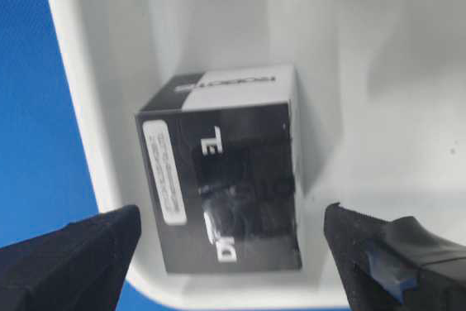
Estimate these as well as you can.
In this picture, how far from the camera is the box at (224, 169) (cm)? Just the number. 16.3
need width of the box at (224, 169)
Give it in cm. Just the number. 4.6
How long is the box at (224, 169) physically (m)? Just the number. 0.073
